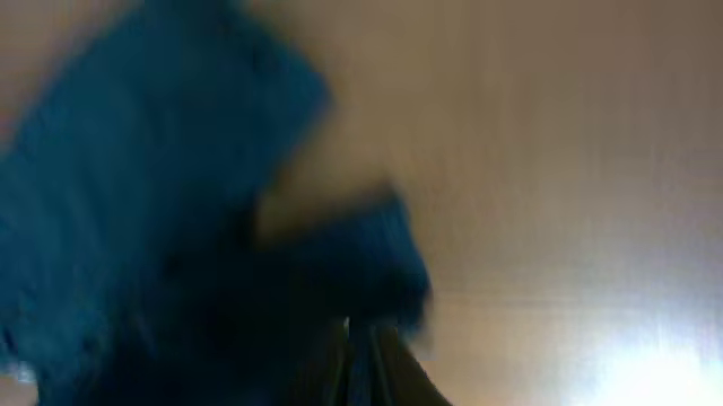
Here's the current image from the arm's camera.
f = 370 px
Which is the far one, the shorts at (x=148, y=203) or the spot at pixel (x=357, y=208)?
The shorts at (x=148, y=203) is further away.

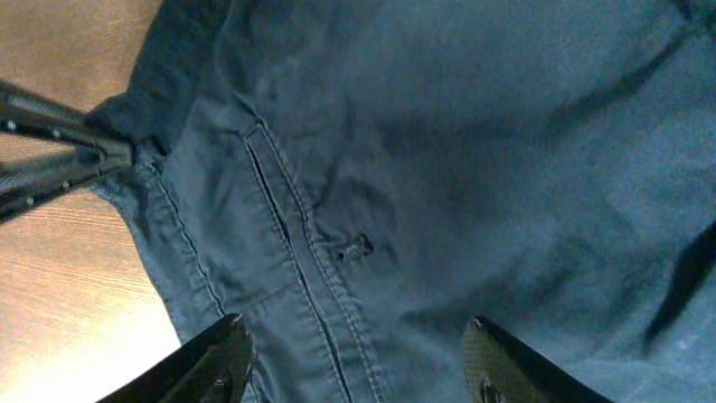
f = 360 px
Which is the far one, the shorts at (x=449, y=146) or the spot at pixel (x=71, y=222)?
The spot at pixel (x=71, y=222) is further away.

